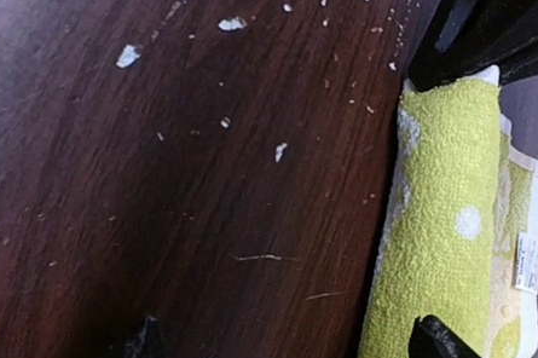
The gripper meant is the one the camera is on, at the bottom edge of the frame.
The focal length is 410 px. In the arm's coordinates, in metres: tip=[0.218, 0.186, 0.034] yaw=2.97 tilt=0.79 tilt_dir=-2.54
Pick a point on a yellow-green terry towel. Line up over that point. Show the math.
Yellow-green terry towel: pixel (444, 264)
Spot straight below the gripper: (237, 313)
Offset right in the picture ≈ 0.052 m
Offset up in the picture ≈ 0.012 m
Picture right, in the arm's axes = (cos(yaw), sin(yaw)) = (cos(2.97), sin(2.97)) = (-0.985, 0.171)
Picture up, in the arm's axes = (-sin(yaw), cos(yaw)) = (-0.171, -0.985)
Move = offset right · picture right + offset up · picture up = 0.052 · (-0.985, 0.171) + 0.012 · (-0.171, -0.985) = (-0.053, -0.003) m
New position = tip + move = (0.218, 0.186) + (-0.053, -0.003) = (0.165, 0.183) m
Length of the move = √((-0.053)² + (-0.003)²) = 0.053 m
Lined up already (within 0.02 m)? 0.053 ≥ 0.02, so no
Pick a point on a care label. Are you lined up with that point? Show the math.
Care label: pixel (531, 246)
Spot straight below the gripper: (237, 313)
Offset right in the picture ≈ 0.164 m
Offset up in the picture ≈ -0.005 m (measured in the arm's xy plane; from this camera angle, the point appears above the landing spot)
Picture right, in the arm's axes = (cos(yaw), sin(yaw)) = (cos(2.97), sin(2.97)) = (-0.985, 0.171)
Picture up, in the arm's axes = (-sin(yaw), cos(yaw)) = (-0.171, -0.985)
Move = offset right · picture right + offset up · picture up = 0.164 · (-0.985, 0.171) + (-0.005) · (-0.171, -0.985) = (-0.161, 0.033) m
New position = tip + move = (0.218, 0.186) + (-0.161, 0.033) = (0.057, 0.219) m
Length of the move = √((-0.161)² + 0.033²) = 0.164 m
Lined up (within 0.02 m)? 0.164 ≥ 0.02, so no
